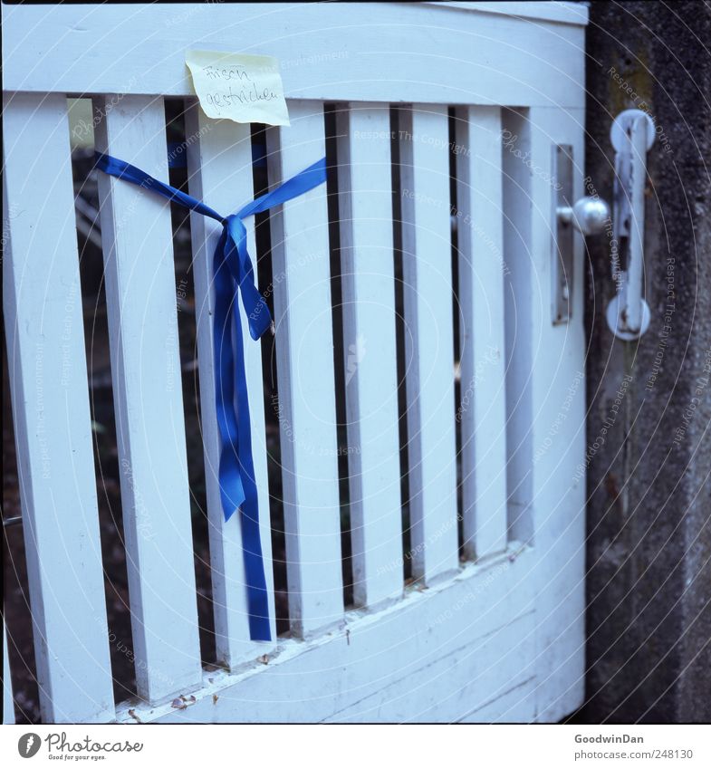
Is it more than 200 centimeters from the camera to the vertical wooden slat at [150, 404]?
No
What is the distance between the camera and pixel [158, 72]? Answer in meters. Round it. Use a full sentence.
In camera coordinates, pixel [158, 72] has a depth of 1.33 meters.
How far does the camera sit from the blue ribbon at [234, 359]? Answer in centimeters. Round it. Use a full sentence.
The z-distance from the camera to the blue ribbon at [234, 359] is 142 centimeters.
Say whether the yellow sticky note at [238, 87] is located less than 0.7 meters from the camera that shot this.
No
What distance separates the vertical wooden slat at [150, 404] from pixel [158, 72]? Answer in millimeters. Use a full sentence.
Taking depth into account, the vertical wooden slat at [150, 404] and pixel [158, 72] are 318 millimeters apart.
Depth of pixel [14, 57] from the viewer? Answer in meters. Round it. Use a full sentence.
The distance from the camera to pixel [14, 57] is 1.25 meters.
